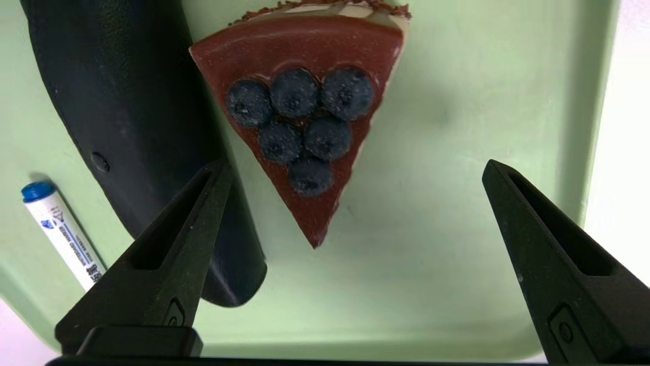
The picture puts the point at x=518, y=239 at a depth of 9.6 cm.
The estimated depth of the point at x=217, y=239 from the camera is 15.6 cm.
In this image, the depth of the point at x=79, y=17 is roughly 11.2 cm.
Measured from the camera, the point at x=230, y=256 is 16.3 cm away.
The camera's distance to the point at x=583, y=320 comes out to 6.8 cm.
